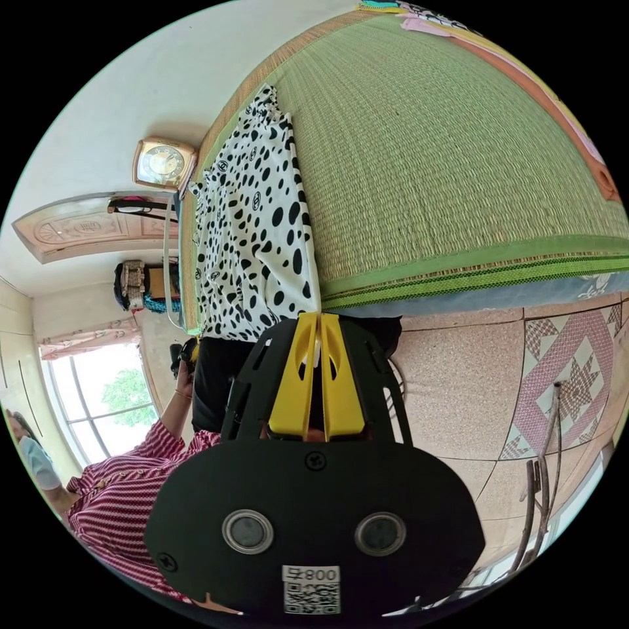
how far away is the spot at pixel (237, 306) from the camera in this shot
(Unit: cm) About 35.2 centimeters
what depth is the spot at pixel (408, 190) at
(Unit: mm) About 136 millimeters
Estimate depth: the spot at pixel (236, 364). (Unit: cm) About 44.0 centimeters
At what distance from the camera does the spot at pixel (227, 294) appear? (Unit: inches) About 15.3 inches
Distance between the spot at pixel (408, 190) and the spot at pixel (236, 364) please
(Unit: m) About 0.482 meters
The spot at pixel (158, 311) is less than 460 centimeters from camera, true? Yes
